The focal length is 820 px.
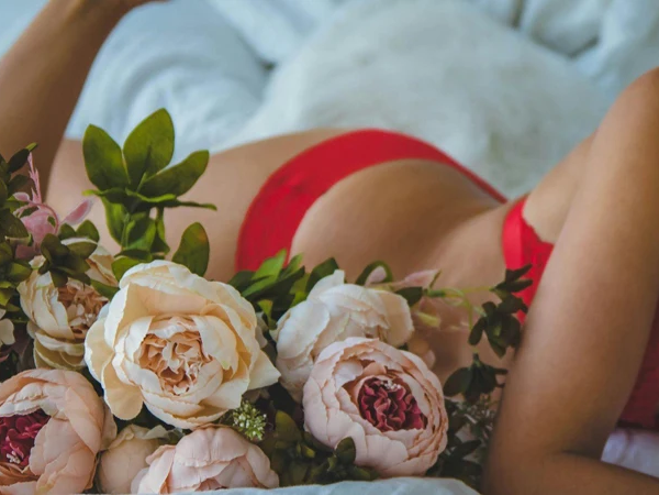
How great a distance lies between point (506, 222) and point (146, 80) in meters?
0.92

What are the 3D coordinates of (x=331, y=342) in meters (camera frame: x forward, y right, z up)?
(0.50, 0.00, -0.06)

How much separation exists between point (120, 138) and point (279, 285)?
3.50ft

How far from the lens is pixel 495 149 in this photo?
133 centimetres

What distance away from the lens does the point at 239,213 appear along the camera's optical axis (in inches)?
40.6

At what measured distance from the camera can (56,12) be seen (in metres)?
1.03

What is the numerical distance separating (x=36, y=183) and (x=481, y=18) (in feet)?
3.93

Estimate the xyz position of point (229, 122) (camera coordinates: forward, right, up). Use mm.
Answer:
(1500, -185, 229)

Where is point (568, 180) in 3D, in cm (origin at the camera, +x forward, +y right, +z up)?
(85, 25, 7)

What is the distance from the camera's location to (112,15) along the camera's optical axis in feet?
3.41

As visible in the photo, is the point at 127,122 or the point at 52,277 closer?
the point at 52,277

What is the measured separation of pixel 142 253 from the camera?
530 mm

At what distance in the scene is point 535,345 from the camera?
655 millimetres

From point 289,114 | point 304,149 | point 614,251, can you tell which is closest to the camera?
point 614,251

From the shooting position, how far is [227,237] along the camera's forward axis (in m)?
1.01

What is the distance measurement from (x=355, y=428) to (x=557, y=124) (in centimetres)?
102

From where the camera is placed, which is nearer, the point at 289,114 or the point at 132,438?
the point at 132,438

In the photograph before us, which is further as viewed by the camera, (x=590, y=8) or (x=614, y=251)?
(x=590, y=8)

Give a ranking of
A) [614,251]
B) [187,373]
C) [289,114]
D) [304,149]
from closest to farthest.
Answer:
[187,373]
[614,251]
[304,149]
[289,114]

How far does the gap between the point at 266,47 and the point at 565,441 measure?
128cm

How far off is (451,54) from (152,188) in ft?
3.26

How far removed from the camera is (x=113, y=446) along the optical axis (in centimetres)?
47

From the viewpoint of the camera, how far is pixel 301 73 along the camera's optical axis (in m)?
1.45
